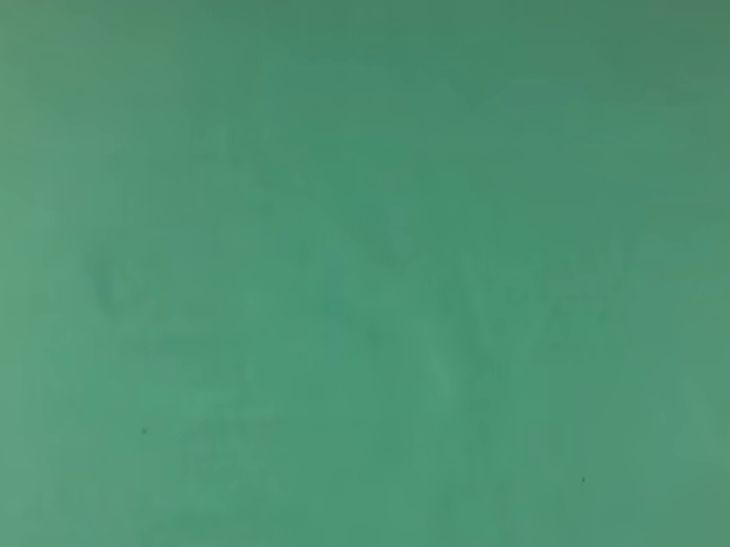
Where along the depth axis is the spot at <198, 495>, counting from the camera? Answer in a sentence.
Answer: The distance from the camera to the spot at <198, 495> is 16.5 inches.
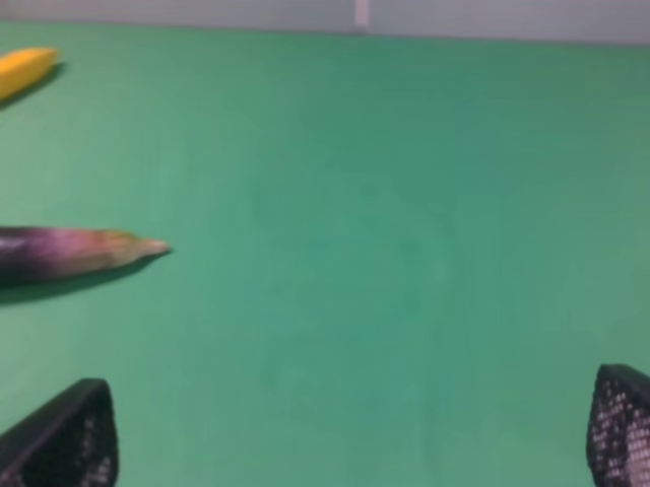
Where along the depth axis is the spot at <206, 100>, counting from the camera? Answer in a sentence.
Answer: The distance from the camera to the spot at <206, 100> is 23.4 inches.
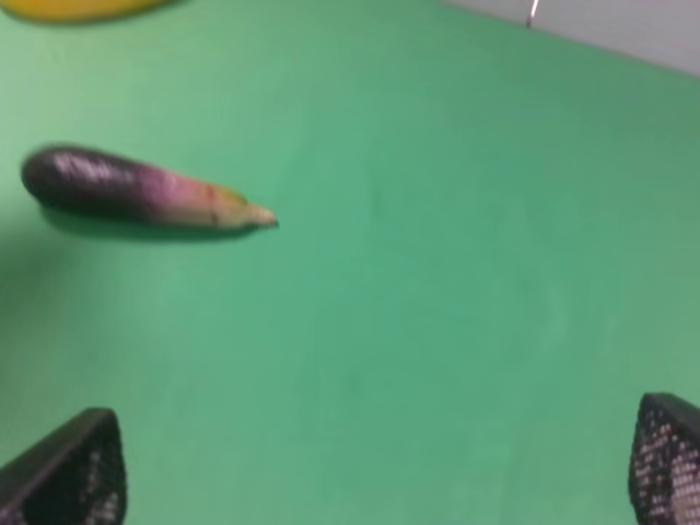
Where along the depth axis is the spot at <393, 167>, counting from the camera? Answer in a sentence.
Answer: The distance from the camera to the spot at <393, 167> is 20.4 inches.
